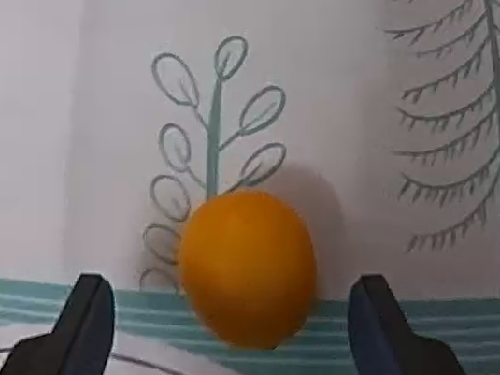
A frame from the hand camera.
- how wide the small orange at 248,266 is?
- Just about 1.2 in.
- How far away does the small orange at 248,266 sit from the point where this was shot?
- Depth: 4.6 in.
